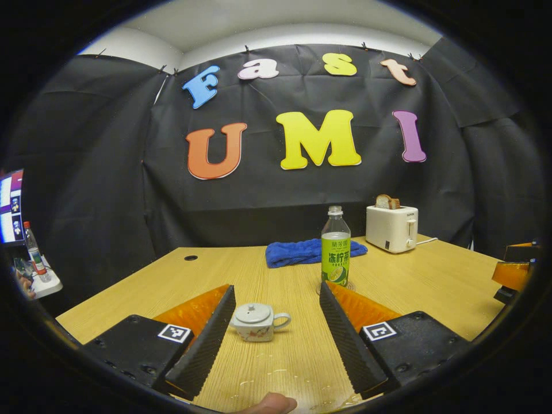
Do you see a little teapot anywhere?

yep

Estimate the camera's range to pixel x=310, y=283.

38.9cm

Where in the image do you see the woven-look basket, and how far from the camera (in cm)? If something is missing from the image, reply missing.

missing

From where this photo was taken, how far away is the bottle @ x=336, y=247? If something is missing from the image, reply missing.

30.4cm

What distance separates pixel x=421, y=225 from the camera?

64.0cm

